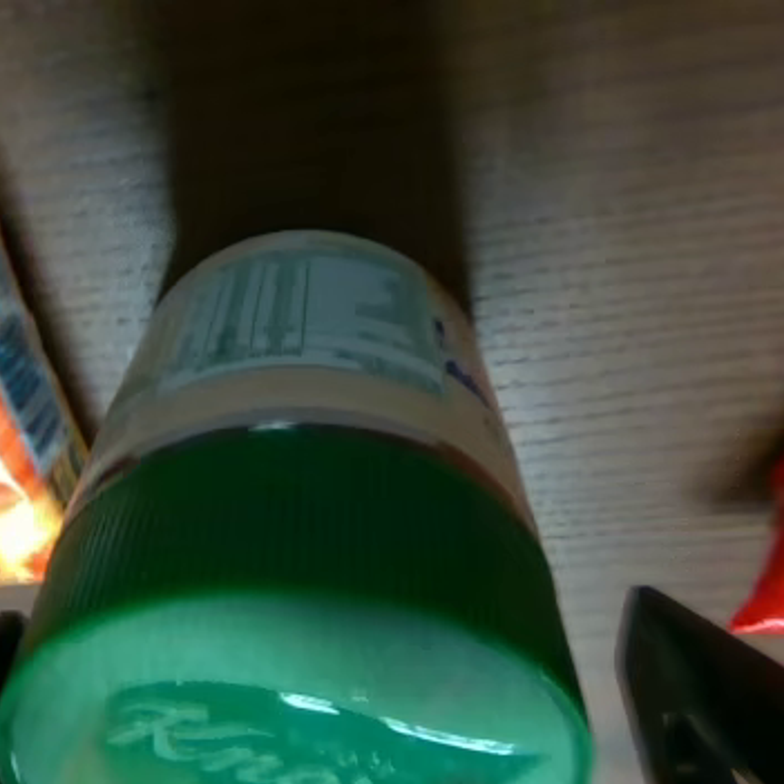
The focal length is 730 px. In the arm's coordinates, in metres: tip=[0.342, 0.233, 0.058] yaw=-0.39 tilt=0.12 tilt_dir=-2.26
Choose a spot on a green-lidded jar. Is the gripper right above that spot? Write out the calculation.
Green-lidded jar: pixel (298, 646)
Where the gripper would land: (326, 397)
Offset right in the picture ~ 0.000 m
Offset up in the picture ~ 0.026 m (measured parallel to the ground, though from here the point appears below the landing spot)
Picture right, in the arm's axes = (cos(yaw), sin(yaw)) = (cos(-0.39), sin(-0.39)) = (0.925, -0.380)
Picture up, in the arm's axes = (-sin(yaw), cos(yaw)) = (0.380, 0.925)
Move = offset right * picture right + offset up * picture up = 0.000 * (0.925, -0.380) + 0.026 * (0.380, 0.925) = (0.010, 0.024) m
Goal = tip + move = (0.342, 0.233) + (0.010, 0.024) = (0.352, 0.257) m
Distance to move = sqrt(0.010**2 + 0.024**2) = 0.026 m
Lined up (within 0.02 m)? 0.026 >= 0.02, so no
